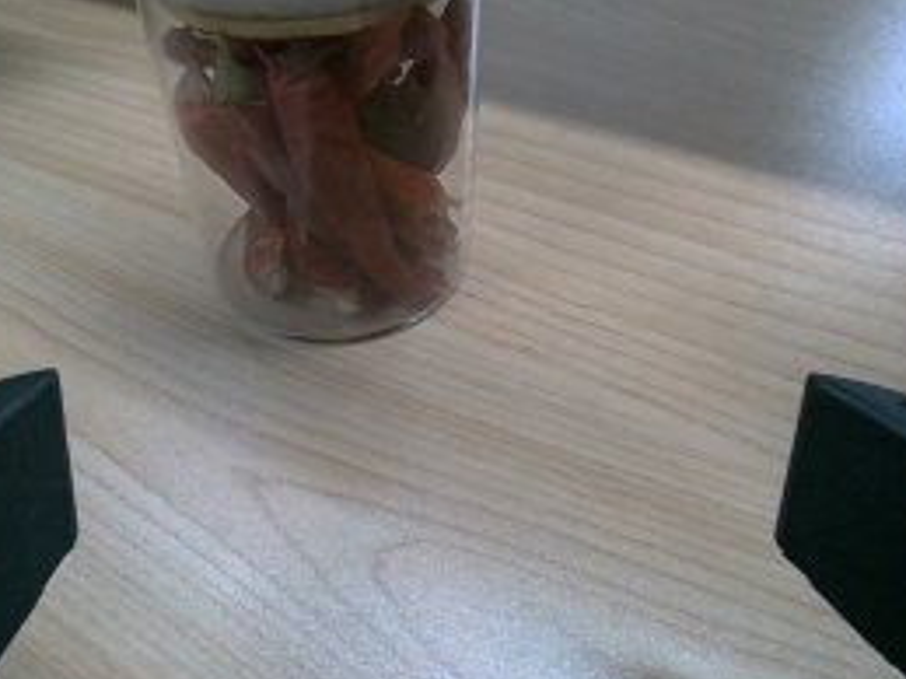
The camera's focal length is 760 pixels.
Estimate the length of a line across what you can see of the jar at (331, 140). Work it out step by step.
Real size ≈ 6.2 cm
Endpoints: (176, 140), (470, 140)
Apparent size = 470 - 176 = 294 px
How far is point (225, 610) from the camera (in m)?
0.138
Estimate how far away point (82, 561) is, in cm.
14.6
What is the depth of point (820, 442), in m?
0.085
